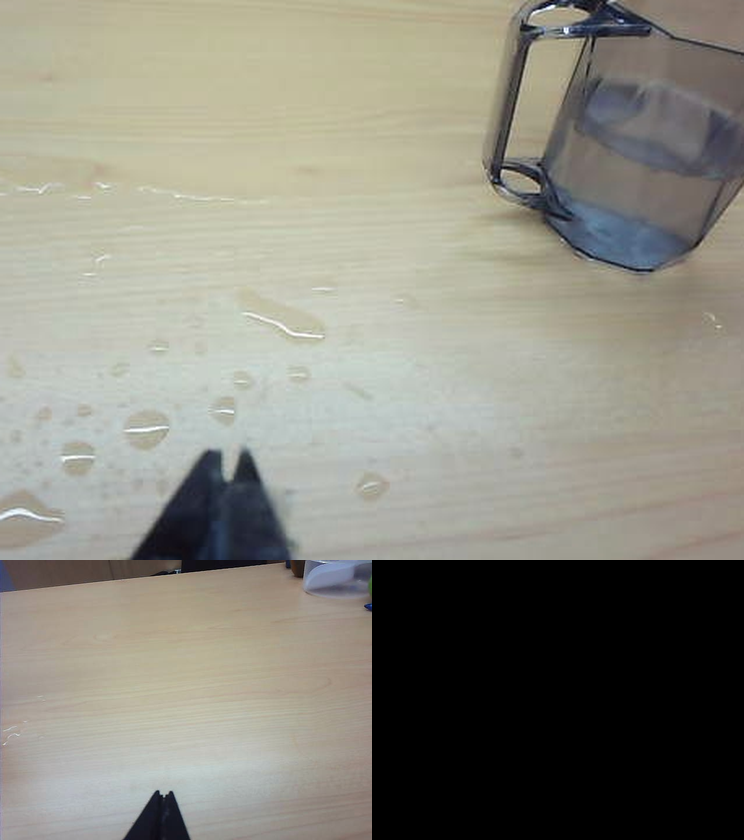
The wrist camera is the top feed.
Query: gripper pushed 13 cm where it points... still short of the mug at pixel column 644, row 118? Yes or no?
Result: Yes.
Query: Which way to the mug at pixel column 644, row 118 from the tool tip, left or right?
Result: Right.
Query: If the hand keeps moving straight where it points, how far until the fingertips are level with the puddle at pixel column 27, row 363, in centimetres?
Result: 12.0 cm.
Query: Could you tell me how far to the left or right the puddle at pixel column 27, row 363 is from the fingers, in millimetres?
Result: 82 mm left.
